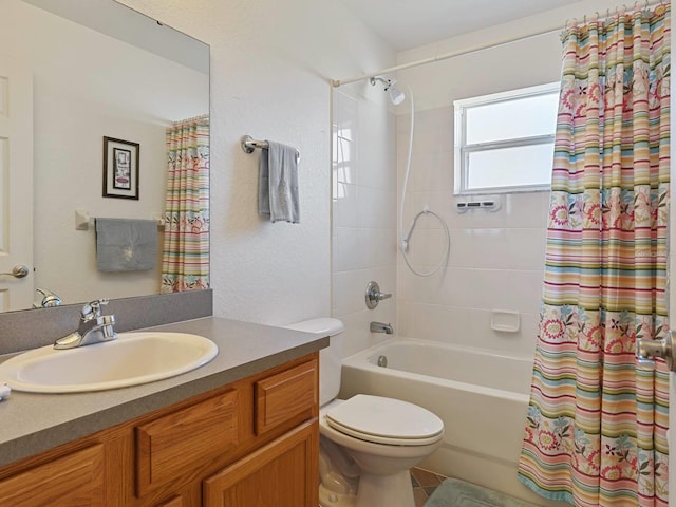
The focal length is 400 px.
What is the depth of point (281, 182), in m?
1.750
